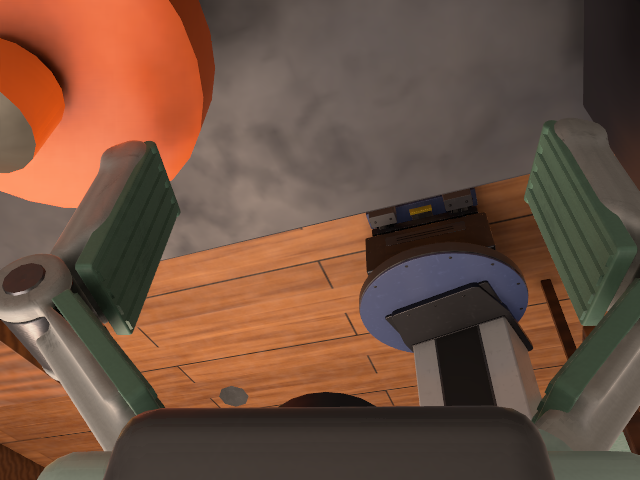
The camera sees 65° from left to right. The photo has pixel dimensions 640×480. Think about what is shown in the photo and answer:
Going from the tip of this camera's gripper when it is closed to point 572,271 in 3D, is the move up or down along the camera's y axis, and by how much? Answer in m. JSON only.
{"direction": "down", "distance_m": 0.026}

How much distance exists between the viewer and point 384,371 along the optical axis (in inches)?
79.30

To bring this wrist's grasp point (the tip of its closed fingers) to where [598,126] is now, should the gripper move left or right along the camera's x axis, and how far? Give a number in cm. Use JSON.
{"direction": "right", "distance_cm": 5.8}

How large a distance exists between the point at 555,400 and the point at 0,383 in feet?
4.639

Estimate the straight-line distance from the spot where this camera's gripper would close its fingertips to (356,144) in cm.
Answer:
8.9

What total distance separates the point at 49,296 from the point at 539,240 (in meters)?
1.541

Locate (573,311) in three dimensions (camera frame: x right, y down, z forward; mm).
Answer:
(854, 241, 1700)

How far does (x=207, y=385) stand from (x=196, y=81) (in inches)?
85.01

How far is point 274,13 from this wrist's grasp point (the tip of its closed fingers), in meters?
0.081

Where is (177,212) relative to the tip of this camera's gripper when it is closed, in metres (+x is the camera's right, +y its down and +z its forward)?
(-0.047, 0.012, 0.008)

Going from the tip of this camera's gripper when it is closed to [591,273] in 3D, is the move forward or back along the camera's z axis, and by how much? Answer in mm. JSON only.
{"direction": "back", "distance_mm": 34}

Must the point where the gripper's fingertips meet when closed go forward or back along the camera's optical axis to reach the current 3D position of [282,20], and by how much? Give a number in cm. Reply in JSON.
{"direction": "forward", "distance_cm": 4.9}

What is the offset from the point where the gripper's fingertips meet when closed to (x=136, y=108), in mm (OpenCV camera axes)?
(-58, -17, 5)

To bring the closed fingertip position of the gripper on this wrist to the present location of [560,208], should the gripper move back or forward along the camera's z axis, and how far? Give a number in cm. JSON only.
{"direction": "back", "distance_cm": 2.1}

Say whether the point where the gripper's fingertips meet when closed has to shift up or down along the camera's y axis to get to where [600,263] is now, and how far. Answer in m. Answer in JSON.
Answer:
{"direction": "down", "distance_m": 0.024}

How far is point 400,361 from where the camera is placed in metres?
1.958

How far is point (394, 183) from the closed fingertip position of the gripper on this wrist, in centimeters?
10.4

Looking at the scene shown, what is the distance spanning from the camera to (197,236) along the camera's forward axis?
264 mm

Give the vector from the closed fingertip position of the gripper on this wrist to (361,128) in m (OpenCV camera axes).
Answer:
(0.011, -0.028, 0.079)

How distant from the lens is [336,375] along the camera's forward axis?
2049 mm
